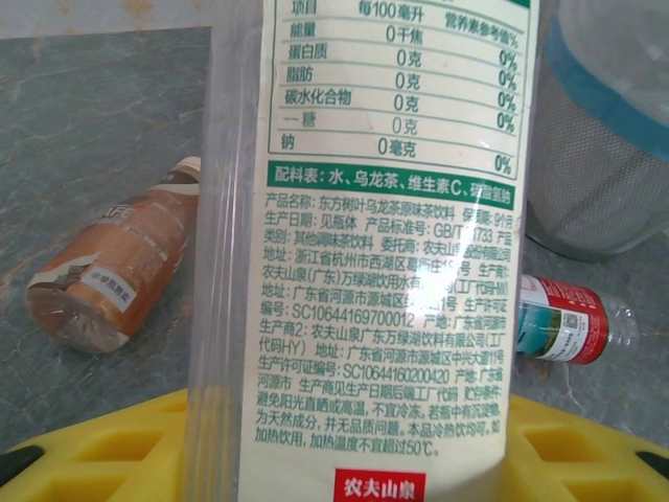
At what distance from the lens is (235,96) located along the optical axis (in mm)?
61

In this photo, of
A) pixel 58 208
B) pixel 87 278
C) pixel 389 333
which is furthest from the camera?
pixel 58 208

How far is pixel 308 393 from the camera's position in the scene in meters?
0.056

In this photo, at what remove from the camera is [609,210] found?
381mm

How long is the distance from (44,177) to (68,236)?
6.2 cm

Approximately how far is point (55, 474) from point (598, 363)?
41.8cm

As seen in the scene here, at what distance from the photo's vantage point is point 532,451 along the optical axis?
0.063 m

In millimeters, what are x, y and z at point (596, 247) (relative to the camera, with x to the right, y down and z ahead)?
(275, -5, 420)

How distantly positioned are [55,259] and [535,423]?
244mm

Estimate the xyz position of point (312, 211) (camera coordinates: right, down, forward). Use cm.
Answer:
(-0.2, -0.5, 5.6)

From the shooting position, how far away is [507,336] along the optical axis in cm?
6.2

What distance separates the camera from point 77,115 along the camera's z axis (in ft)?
1.187

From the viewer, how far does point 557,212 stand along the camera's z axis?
40.8 centimetres

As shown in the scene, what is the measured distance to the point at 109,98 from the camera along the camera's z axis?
1.265 ft

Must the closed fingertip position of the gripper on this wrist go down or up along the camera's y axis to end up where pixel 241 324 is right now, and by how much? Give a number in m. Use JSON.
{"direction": "up", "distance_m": 0.024}

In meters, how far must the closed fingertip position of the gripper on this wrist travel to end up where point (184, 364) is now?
0.198

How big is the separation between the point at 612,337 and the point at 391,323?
1.125ft

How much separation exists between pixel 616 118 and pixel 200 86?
0.396 m

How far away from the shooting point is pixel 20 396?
0.227 metres

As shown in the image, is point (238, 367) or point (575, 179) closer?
point (238, 367)

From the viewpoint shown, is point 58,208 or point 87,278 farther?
point 58,208

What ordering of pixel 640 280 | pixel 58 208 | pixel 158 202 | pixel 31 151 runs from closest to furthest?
pixel 158 202 → pixel 58 208 → pixel 31 151 → pixel 640 280

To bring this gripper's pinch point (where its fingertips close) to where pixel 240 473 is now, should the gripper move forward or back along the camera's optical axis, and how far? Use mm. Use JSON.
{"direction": "back", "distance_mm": 37}

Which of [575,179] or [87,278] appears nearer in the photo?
[87,278]

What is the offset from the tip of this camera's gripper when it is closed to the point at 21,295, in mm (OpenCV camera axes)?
(-197, -7, 165)

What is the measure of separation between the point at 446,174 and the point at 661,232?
0.625 meters

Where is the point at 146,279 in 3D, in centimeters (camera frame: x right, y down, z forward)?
(-10.5, 1.6, 23.6)
